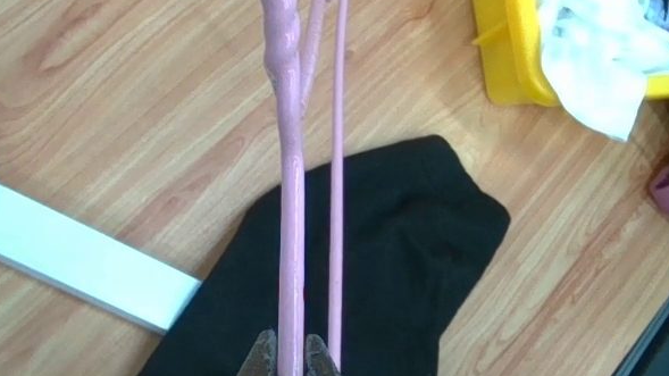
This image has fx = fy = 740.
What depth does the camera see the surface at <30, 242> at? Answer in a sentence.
The distance from the camera to the surface at <30, 242> is 326 millimeters.

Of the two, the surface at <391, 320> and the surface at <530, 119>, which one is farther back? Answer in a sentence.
Ranking the surface at <391, 320> and the surface at <530, 119> by depth, the farther comes out as the surface at <530, 119>.

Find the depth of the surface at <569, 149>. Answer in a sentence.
The camera is separated from the surface at <569, 149> by 485 millimeters.

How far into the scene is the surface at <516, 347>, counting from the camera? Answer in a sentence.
From where the picture was taken, the surface at <516, 347> is about 444 millimeters away.

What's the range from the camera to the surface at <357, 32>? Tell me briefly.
The depth of the surface at <357, 32> is 438 millimeters.

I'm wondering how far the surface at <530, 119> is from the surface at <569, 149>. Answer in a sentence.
The real-world distance between the surface at <569, 149> and the surface at <530, 119> is approximately 34 millimeters.

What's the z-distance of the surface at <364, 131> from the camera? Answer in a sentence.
The picture puts the surface at <364, 131> at a depth of 429 millimeters.

